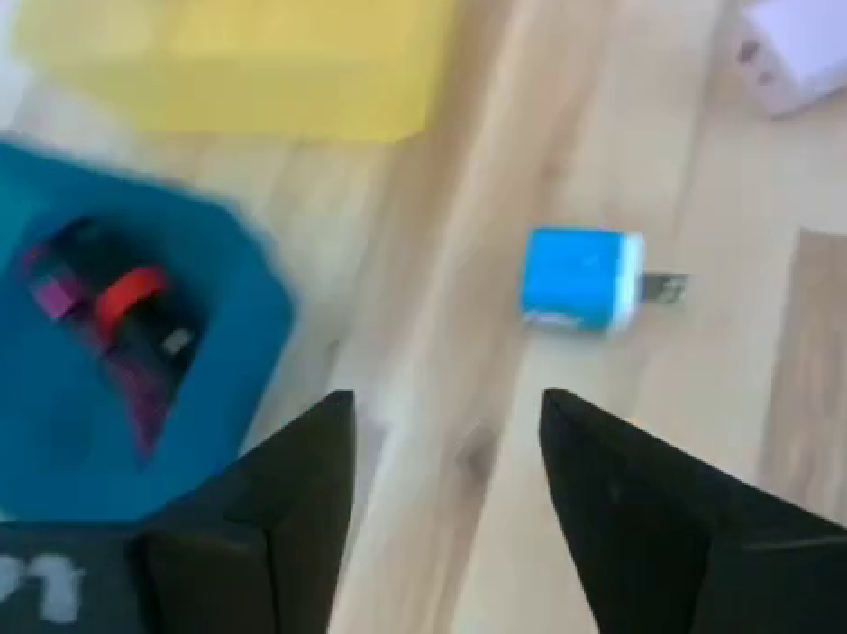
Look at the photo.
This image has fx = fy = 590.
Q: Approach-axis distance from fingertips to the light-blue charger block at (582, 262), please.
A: 4.0 inches
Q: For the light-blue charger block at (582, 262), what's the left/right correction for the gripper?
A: right 2.1 inches
